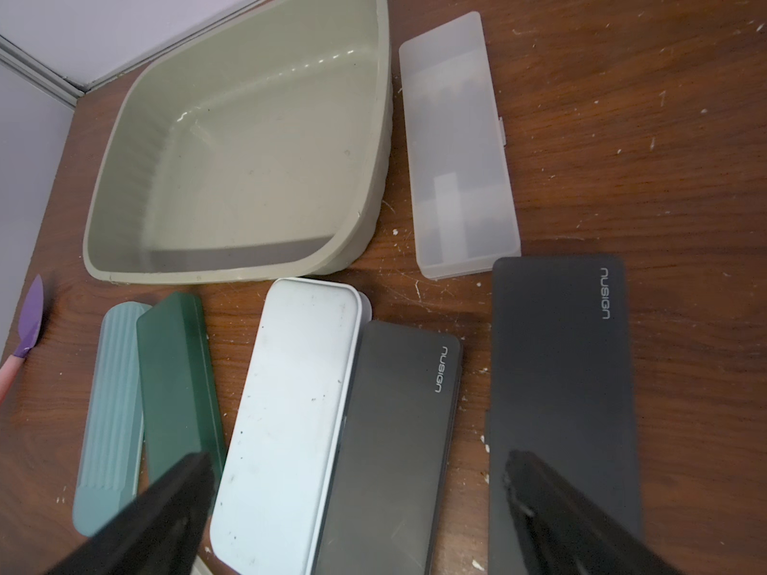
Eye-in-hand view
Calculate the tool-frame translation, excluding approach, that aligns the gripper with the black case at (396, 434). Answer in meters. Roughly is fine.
right: 0.03 meters, down: 0.08 meters

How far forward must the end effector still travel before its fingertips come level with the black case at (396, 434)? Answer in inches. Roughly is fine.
3 inches

